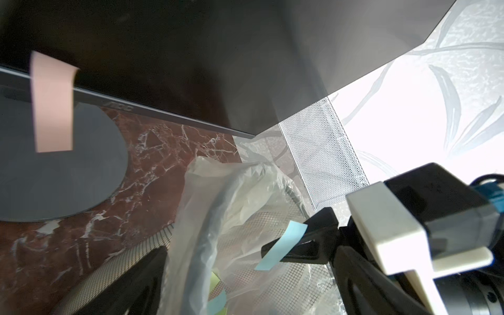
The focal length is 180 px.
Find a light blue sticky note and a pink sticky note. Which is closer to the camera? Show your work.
Light blue sticky note: pixel (296, 229), depth ≈ 16.1 cm
Pink sticky note: pixel (51, 73), depth ≈ 11.9 cm
Compare the depths: 11.9 < 16.1
Answer: pink sticky note
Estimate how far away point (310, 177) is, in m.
0.682
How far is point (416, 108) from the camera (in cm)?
55.6
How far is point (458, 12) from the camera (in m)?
0.516
